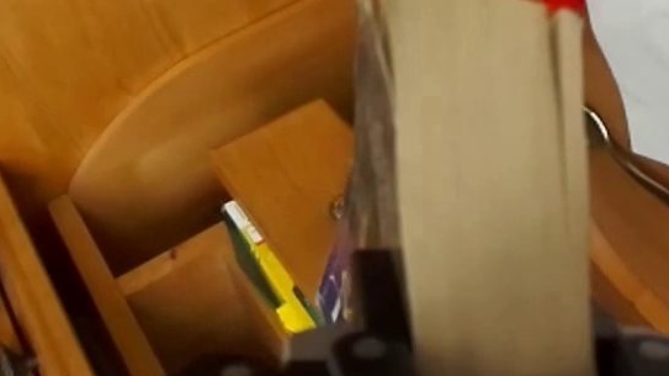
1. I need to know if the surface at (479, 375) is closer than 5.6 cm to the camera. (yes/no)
No.
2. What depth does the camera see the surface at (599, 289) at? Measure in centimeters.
Approx. 66.8 cm.
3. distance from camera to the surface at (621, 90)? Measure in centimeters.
Approx. 54.2 cm.
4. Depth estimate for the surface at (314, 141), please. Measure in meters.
Approx. 0.535 m.
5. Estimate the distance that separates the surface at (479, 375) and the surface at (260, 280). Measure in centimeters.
Approx. 38.3 cm.
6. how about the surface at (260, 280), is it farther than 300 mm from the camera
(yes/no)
Yes.
